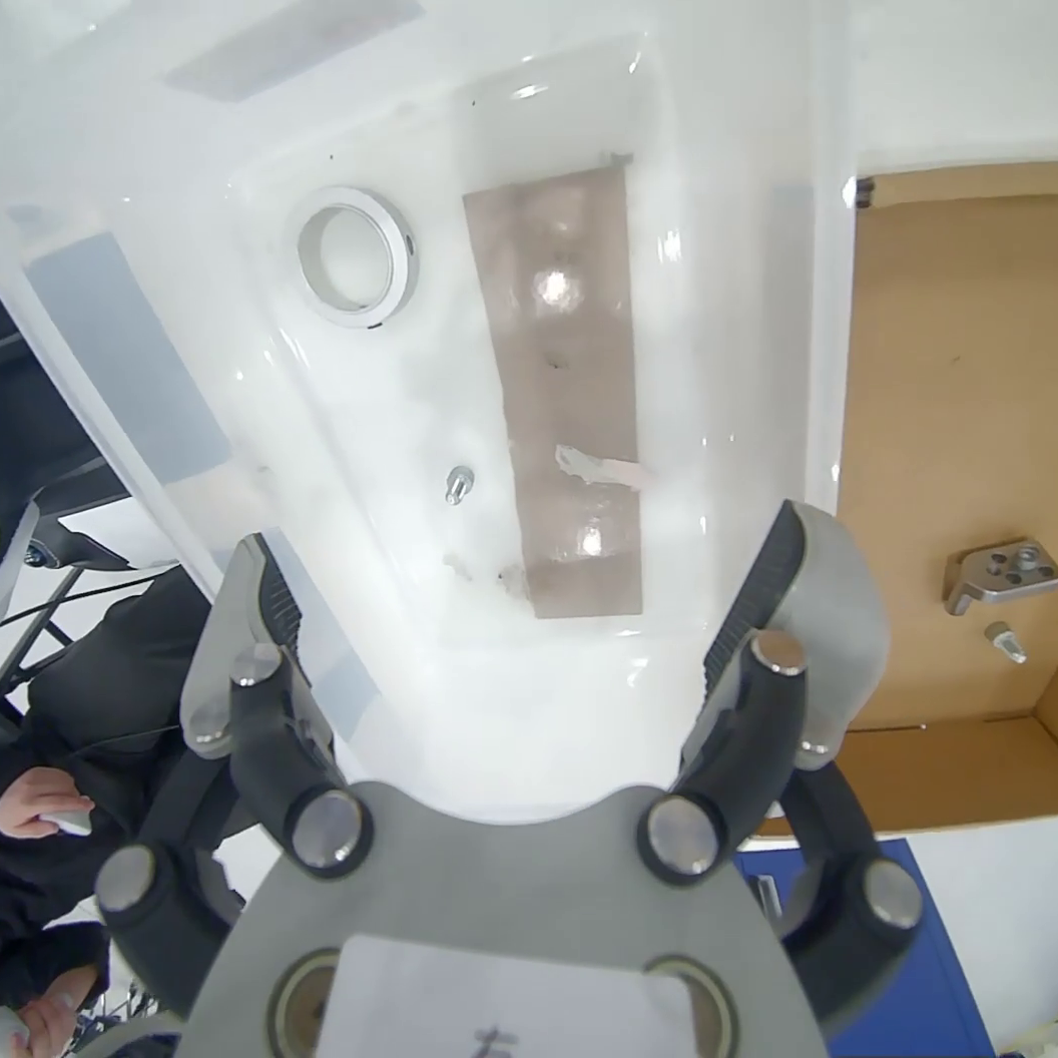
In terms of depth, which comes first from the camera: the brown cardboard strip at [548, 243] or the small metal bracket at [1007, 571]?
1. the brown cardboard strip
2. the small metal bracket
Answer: 1.
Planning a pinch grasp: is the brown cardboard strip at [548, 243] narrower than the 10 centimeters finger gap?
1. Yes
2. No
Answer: 1.
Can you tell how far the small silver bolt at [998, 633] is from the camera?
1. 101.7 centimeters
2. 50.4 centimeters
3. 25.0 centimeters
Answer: 3.
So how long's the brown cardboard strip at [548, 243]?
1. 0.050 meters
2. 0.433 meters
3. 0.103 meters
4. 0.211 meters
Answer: 4.
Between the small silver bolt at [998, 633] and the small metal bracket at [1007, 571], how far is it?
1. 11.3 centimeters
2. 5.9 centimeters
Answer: 2.
